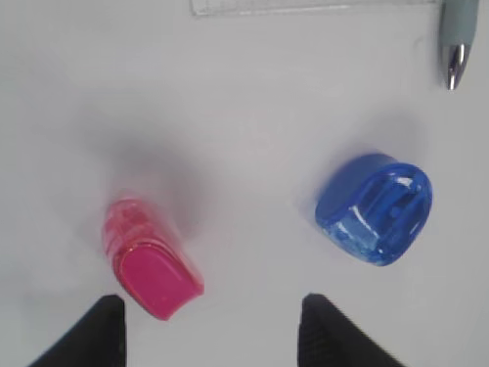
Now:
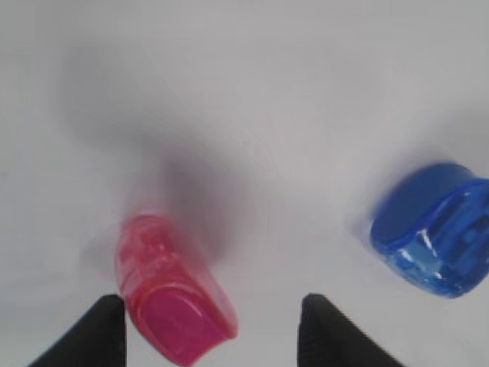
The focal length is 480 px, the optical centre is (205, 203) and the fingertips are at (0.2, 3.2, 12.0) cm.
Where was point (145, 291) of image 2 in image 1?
[125, 251]
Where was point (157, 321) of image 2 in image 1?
[137, 276]
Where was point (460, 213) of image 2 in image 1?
[385, 192]
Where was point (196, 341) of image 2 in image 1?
[170, 296]
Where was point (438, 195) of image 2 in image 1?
[365, 177]
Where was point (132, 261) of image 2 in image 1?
[115, 231]
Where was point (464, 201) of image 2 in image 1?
[386, 181]
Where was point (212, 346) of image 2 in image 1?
[185, 301]
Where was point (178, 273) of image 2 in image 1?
[153, 236]
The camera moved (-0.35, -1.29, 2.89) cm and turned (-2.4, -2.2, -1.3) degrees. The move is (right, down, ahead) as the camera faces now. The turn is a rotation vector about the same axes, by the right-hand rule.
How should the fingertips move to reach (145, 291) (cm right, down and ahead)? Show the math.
Match in image 1: (125, 251)
Lens distortion: small
Without the rotation = (125, 251) rotated by (2.4, 2.2, 1.3) degrees = (143, 229)
Parallax in y = 229 - 291 = -62 px
Pixels from centre = 229 - 203 = 26 px
Depth = (focal length × move down - pixels from centre × move ahead) / parallax = (480 × (-1.29) - 26 × 2.89) / (-62) = (-619.2 - 75.14) / (-62) = -694.34 / (-62) = 11.2 cm
Right of the camera = (x - centre x) × depth / focal length = (145 - 205) × 11.2 / 480 = -1.4 cm
Down from the camera = (y - centre y) × depth / focal length = (291 - 203) × 11.2 / 480 = 2.1 cm
Offset = (right, down, depth) - fingertips = (-1.4, 2.1, 11.2) - (0.2, 3.2, 12.0) = (-1.6, -1.1, -0.8) cm
Between the fingers? maybe
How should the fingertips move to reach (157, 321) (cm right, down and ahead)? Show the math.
Match in image 1: (137, 276)
Lens distortion: small
Without the rotation = (137, 276) rotated by (2.4, 2.2, 1.3) degrees = (155, 254)
Parallax in y = 254 - 321 = -67 px
Pixels from centre = 254 - 203 = 51 px
Depth = (focal length × move down - pixels from centre × move ahead) / parallax = (480 × (-1.29) - 51 × 2.89) / (-67) = (-619.2 - 147.39) / (-67) = -766.59 / (-67) = 11.4 cm
Right of the camera = (x - centre x) × depth / focal length = (157 - 205) × 11.4 / 480 = -1.1 cm
Down from the camera = (y - centre y) × depth / focal length = (321 - 203) × 11.4 / 480 = 2.8 cm
Offset = (right, down, depth) - fingertips = (-1.1, 2.8, 11.4) - (0.2, 3.2, 12.0) = (-1.3, -0.4, -0.6) cm
Between the fingers? yes
